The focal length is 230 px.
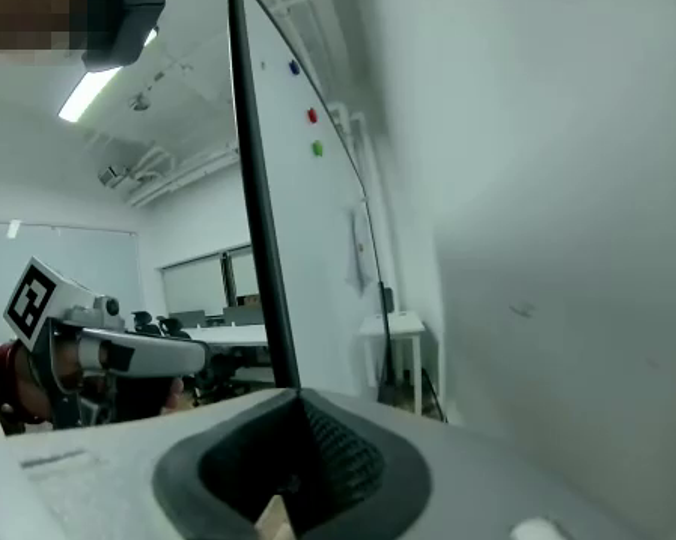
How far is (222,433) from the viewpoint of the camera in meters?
0.058

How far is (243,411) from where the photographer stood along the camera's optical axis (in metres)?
0.076

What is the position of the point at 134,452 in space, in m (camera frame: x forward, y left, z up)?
(0.036, 0.053, -0.050)

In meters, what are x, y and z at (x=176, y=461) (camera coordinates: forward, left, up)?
(0.041, 0.042, -0.053)

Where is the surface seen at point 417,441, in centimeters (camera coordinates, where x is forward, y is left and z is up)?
(6.2, -2.7, -5.4)

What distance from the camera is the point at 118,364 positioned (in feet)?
0.360

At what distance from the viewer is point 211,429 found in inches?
2.32

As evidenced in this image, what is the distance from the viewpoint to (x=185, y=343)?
5.61 inches

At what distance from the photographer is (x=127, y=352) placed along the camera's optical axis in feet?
0.376

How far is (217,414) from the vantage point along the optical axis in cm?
6.8

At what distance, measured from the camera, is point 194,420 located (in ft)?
0.200

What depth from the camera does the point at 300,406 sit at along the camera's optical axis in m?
0.095
